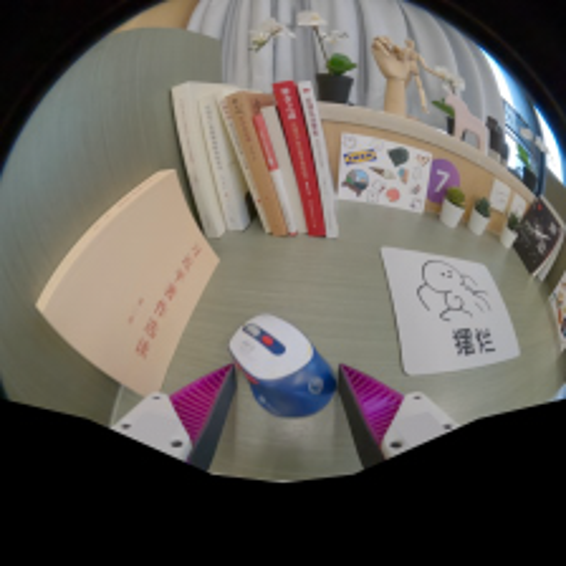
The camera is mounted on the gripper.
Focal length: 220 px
- the surface at (233,162) or the surface at (433,382) farther away: surface at (233,162)
- the surface at (173,122) depth (from camera) (centimeters): 21.0
- the surface at (433,382) to the surface at (205,150) dist (centimeters): 41.0
- farther item, the surface at (233,461) vs the surface at (205,150): surface at (205,150)
- the surface at (205,130) camera distance (centimeters): 23.7
